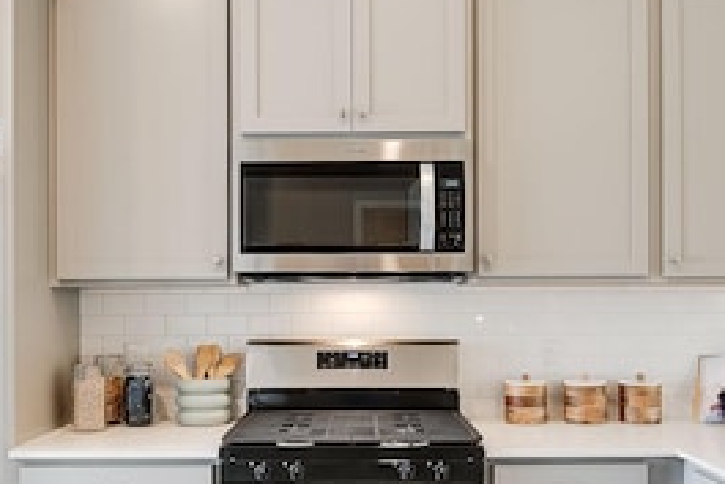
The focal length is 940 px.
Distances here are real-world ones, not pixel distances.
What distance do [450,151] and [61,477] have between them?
60.6 inches

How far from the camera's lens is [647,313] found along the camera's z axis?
3365mm

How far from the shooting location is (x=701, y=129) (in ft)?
10.0

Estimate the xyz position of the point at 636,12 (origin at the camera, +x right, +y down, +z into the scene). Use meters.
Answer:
(0.87, -0.73, 3.08)

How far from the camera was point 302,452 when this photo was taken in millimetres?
2608

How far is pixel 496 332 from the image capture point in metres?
3.35

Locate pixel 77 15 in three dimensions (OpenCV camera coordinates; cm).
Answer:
(-92, -73, 311)

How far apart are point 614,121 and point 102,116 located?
1.65m

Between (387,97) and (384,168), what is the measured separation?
0.22 meters

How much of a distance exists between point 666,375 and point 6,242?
2273 mm

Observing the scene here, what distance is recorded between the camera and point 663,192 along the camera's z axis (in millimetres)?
3051

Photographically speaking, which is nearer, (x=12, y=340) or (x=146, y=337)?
(x=12, y=340)

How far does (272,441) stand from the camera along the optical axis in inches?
104

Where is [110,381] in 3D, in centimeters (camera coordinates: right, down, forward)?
(-87, 48, 318)

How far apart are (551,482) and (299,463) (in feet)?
2.44

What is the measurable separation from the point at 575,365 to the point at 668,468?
68 cm

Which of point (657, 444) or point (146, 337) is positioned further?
point (146, 337)

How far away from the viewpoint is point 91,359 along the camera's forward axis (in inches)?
130

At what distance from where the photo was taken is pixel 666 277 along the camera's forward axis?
3.04 meters

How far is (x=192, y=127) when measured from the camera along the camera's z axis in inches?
121
